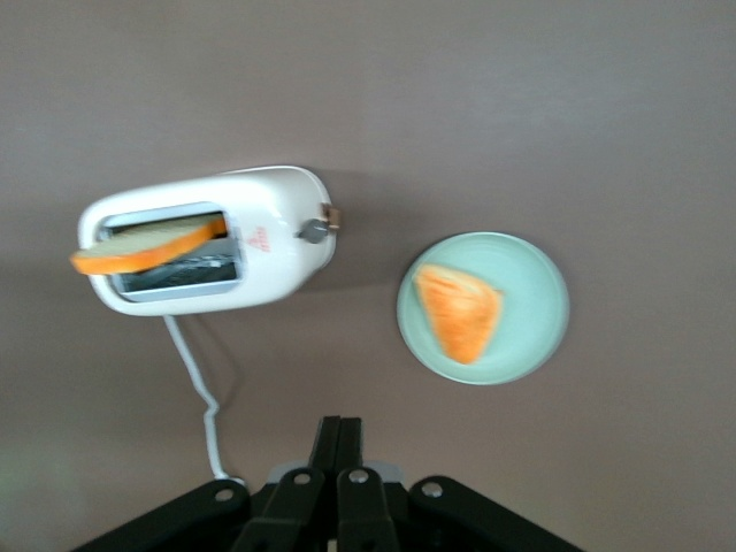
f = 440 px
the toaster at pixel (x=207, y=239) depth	42.4 cm
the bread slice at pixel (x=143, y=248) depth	37.2 cm
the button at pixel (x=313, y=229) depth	42.8 cm
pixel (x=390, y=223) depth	55.8 cm
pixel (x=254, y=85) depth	53.2 cm
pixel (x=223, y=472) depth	69.3 cm
